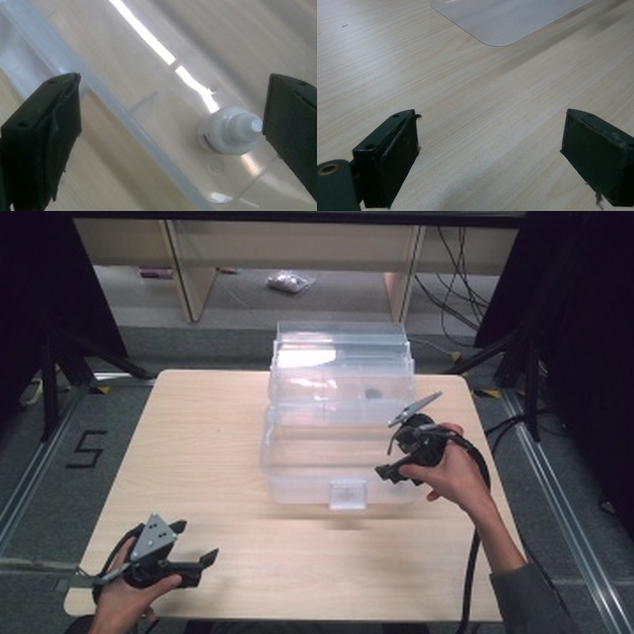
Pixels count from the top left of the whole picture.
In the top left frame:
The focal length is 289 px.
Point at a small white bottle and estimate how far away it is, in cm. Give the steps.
Position in the image: (228, 130)
Edges: (229, 106), (229, 154)
Apparent span = 154 - 106 = 48 px
Actual span ≈ 2.9 cm
Distance from the camera = focal length · actual span / apparent span = 289 · 2.9 / 48 = 17.5 cm
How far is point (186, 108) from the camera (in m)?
0.234
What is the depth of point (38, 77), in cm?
17.7
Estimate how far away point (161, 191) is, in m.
0.217
